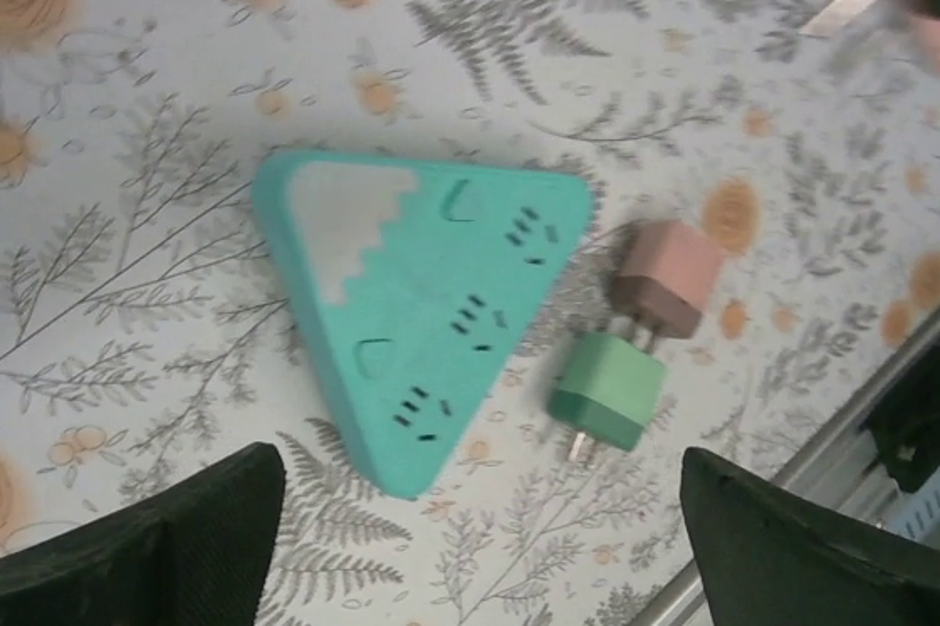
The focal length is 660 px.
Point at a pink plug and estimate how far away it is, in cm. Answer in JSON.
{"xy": [668, 274], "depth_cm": 30.5}
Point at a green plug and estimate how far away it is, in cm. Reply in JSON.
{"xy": [606, 393], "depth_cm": 29.9}
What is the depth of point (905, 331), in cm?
42.7
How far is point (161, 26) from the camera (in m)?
0.231
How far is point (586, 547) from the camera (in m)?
0.339
